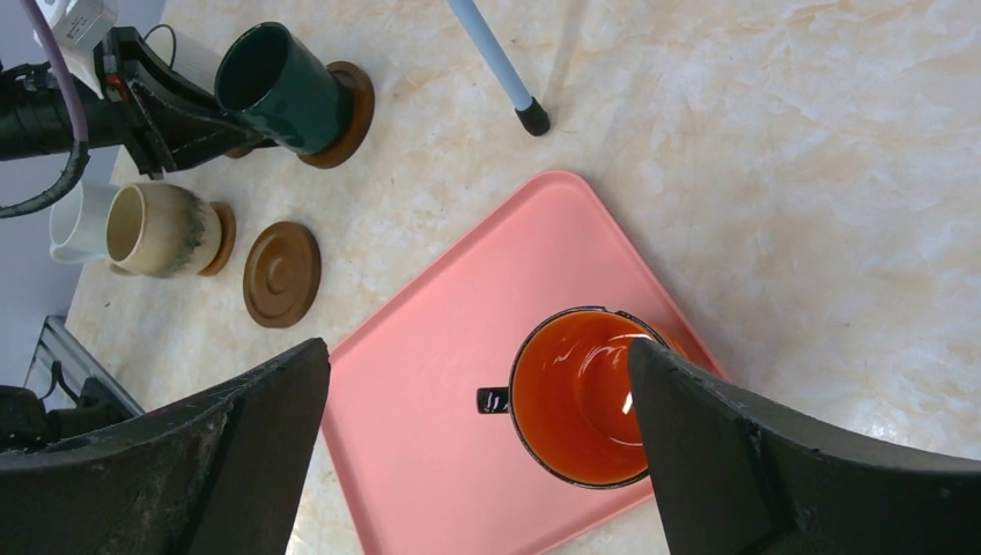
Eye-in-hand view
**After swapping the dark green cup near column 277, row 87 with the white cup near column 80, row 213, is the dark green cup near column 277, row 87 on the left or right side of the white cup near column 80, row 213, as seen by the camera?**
Left

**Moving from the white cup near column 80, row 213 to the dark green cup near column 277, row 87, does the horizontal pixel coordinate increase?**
Yes

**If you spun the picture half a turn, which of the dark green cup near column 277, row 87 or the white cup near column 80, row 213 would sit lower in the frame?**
The dark green cup

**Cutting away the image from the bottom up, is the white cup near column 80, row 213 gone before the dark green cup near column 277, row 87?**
Yes

